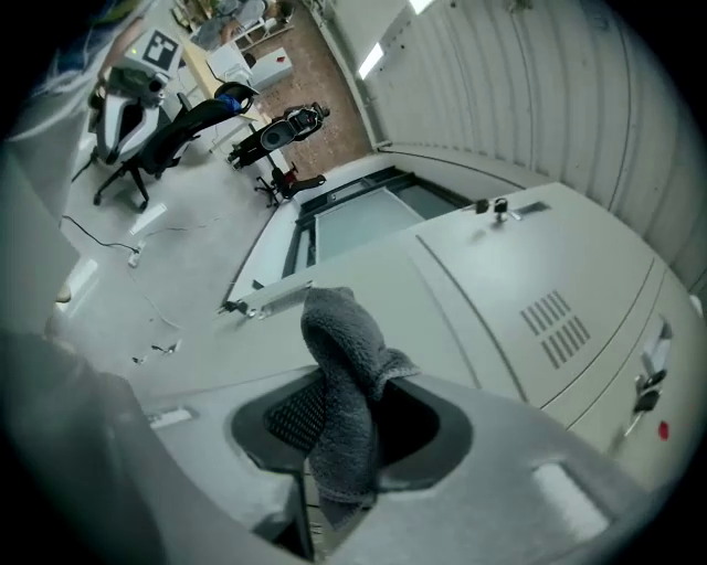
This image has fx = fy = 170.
Locate a door and estimate the distance from the camera (m). Not visible? Then just say can't see it.
column 498, row 330, 0.12 m
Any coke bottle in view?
No.
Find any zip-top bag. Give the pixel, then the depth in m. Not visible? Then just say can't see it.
can't see it
